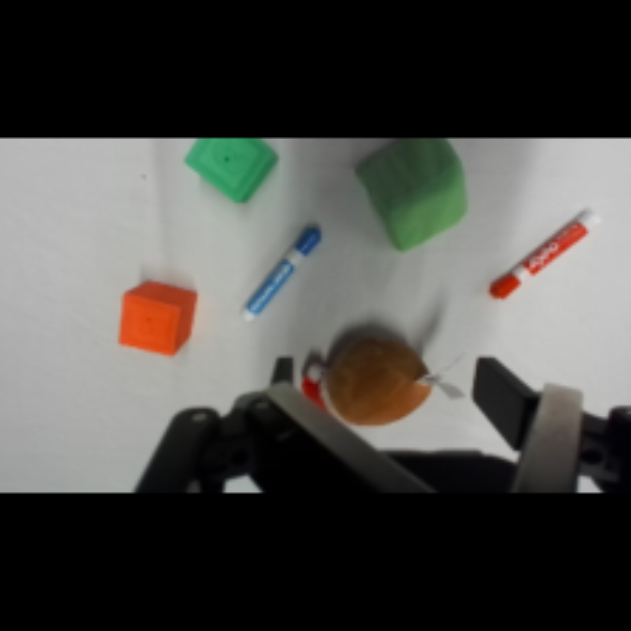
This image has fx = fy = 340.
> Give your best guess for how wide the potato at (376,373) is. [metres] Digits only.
0.101
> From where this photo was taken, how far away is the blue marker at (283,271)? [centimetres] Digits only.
35.5
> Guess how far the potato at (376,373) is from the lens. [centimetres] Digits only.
33.2
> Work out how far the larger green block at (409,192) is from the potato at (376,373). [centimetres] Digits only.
17.4
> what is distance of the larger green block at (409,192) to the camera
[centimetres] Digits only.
31.8
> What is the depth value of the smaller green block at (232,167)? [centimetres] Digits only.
29.6
